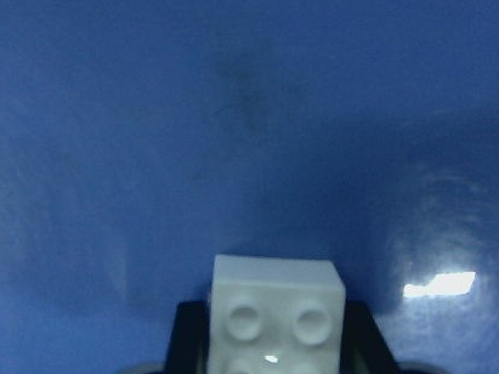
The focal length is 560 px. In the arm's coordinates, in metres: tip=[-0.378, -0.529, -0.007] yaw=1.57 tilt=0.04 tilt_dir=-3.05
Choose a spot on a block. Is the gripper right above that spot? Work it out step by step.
Block: at (277, 309)
Going straight down, the gripper lands at: (277, 330)
Error right in the image ≈ -0.001 m
Error up in the image ≈ 0.013 m
Image right, in the arm's axes = (cos(yaw), sin(yaw)) = (cos(1.57), sin(1.57)) = (0.001, 1.000)
Image up, in the arm's axes = (-sin(yaw), cos(yaw)) = (-1.000, 0.001)
Move = error right * image right + error up * image up = -0.001 * (0.001, 1.000) + 0.013 * (-1.000, 0.001) = (-0.013, -0.001) m
Goal = tip + move = (-0.378, -0.529) + (-0.013, -0.001) = (-0.391, -0.530) m
Distance to move = sqrt((-0.013)^2 + (-0.001)^2) = 0.013 m
Lined up (within 0.02 m)? 0.013 < 0.02, so yes
